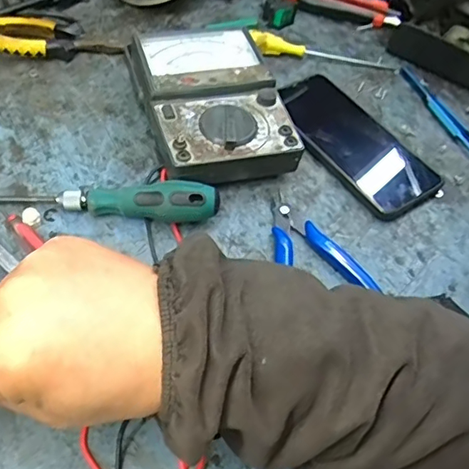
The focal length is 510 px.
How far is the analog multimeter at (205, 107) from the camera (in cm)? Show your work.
Endpoints: (132, 37), (295, 169)
Physical size ≈ 18.5 cm
Size in pixels = √((295 − 132)² + (169 − 37)²) = 210 px
Depth = focal length × physical size ÷ size in pixels = 510 × 18.5 ÷ 210 = 44.9 cm
